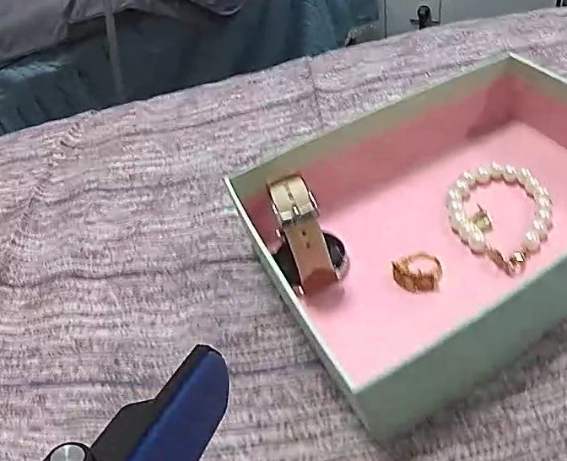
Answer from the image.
distance from camera to the point at (471,140)?
It's roughly 31.6 centimeters from the lens.

In three-dimensional space, how far apart are the point at (308,203) and the point at (250,404)?
Somewhere around 9.3 centimeters.

How far away from the viewer does the point at (308,203) sit?
Around 23.2 centimeters.

